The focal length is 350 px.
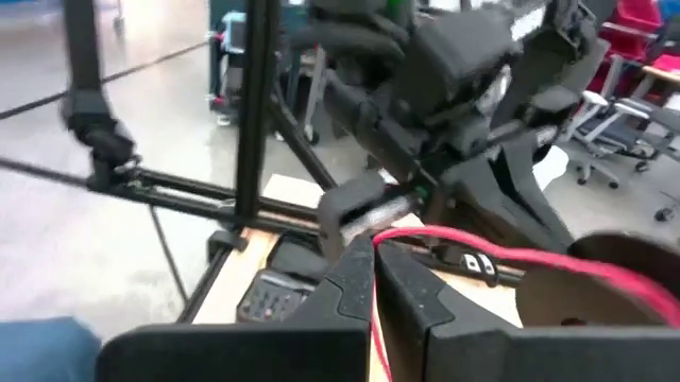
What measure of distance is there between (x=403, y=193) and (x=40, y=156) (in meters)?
2.300

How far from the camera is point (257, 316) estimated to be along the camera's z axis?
439 millimetres

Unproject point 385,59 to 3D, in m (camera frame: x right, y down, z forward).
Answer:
(0.026, -0.081, 0.209)

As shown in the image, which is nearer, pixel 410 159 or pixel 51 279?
pixel 410 159

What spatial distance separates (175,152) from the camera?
2.067m

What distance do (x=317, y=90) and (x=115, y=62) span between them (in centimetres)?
191.9

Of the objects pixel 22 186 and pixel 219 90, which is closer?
pixel 22 186

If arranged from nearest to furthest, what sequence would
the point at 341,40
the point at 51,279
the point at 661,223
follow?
the point at 341,40 < the point at 51,279 < the point at 661,223

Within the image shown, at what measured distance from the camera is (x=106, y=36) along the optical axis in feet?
11.151

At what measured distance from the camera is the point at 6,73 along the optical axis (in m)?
2.433

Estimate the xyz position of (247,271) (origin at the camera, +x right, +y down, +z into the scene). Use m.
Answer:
(-0.142, 0.118, 0.517)

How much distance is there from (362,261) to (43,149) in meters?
2.434

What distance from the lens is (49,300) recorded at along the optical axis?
119.8cm

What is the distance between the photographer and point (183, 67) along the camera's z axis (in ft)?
10.519

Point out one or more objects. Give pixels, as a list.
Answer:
- red cord (374, 243)

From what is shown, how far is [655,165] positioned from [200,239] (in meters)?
4.476

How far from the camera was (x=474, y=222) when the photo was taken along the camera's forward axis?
0.596 ft

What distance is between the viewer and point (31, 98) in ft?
7.400
